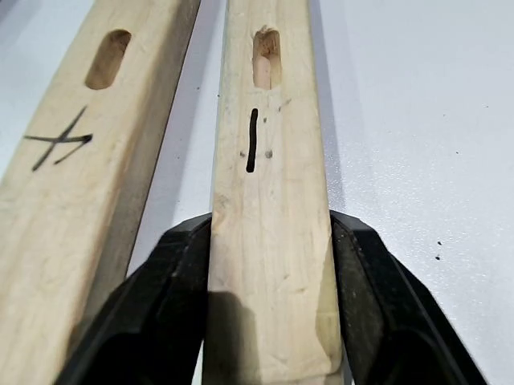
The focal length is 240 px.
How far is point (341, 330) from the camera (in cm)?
7.5
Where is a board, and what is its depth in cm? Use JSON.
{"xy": [274, 316], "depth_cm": 7.4}
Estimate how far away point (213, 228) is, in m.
0.083
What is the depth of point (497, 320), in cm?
9.0
